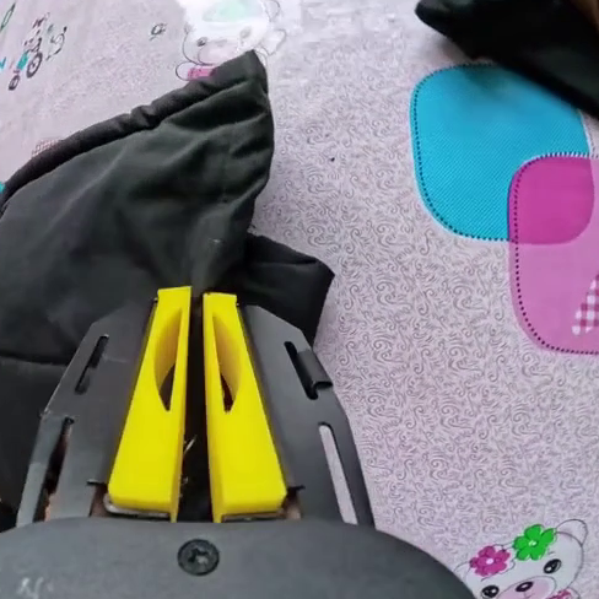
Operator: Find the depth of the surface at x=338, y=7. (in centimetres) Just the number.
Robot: 42.2
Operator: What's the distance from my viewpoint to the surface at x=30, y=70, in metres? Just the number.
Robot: 0.720
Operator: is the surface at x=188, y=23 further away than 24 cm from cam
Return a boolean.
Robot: True
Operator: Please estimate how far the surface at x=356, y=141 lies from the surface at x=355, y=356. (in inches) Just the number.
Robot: 10.4
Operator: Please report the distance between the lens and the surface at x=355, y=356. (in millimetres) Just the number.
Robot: 422
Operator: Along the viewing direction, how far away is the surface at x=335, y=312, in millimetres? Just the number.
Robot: 430
